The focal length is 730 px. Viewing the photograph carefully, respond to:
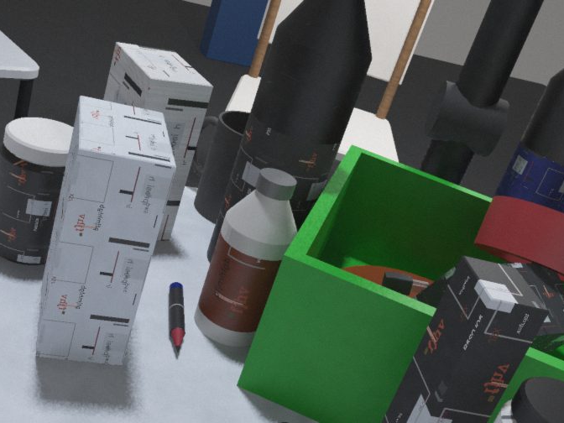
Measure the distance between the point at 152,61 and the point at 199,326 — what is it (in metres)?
0.246

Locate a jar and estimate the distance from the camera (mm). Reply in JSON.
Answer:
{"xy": [27, 189], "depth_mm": 578}

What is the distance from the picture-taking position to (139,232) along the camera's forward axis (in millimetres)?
491

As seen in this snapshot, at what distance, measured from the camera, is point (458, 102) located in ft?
2.737

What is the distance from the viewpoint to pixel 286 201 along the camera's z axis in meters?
0.577

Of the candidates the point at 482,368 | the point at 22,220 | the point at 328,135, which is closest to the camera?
the point at 482,368

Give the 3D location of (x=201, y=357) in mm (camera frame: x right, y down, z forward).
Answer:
(-64, 116, 581)

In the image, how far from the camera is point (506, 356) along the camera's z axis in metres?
0.417

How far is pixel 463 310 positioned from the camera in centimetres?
42.3

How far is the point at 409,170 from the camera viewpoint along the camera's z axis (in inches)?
30.27

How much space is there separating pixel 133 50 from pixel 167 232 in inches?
6.97

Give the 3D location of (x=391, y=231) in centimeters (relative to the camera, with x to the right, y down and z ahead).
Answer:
(11.8, 2.1, 79.6)

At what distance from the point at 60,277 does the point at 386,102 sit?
5.493 feet

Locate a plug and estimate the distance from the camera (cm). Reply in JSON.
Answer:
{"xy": [403, 283], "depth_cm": 64.3}

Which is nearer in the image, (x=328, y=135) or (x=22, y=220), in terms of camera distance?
(x=22, y=220)

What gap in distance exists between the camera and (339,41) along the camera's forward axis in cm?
60.7

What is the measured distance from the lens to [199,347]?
592mm

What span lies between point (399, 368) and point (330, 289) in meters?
0.075
